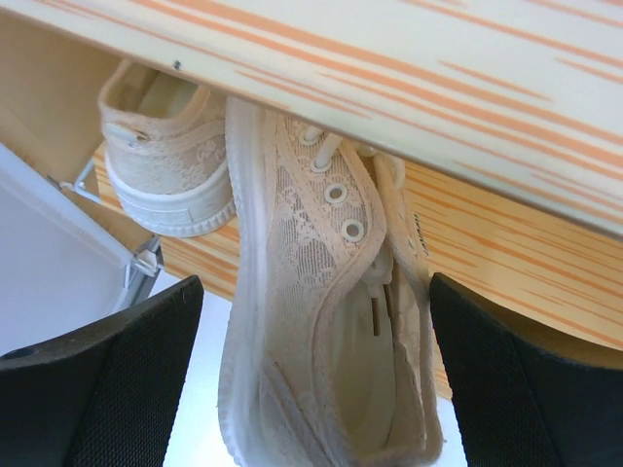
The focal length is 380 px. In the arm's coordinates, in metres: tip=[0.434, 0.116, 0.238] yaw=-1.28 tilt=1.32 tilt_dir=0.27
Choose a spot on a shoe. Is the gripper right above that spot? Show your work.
Shoe: pixel (163, 122)
Where the gripper would land: (312, 282)
Offset right in the image ≈ -0.071 m
Offset up in the image ≈ 0.078 m
Image right, in the arm's axes = (cos(yaw), sin(yaw)) = (cos(-1.28), sin(-1.28)) = (0.287, -0.958)
Image up, in the arm's axes = (-sin(yaw), cos(yaw)) = (0.958, 0.287)
Move = offset right · image right + offset up · image up = -0.071 · (0.287, -0.958) + 0.078 · (0.958, 0.287) = (0.054, 0.090) m
New position = tip + move = (0.434, 0.116) + (0.054, 0.090) = (0.488, 0.206) m
Length of the move = √(0.054² + 0.090²) = 0.105 m
Lined up (within 0.02 m)? 0.105 ≥ 0.02, so no
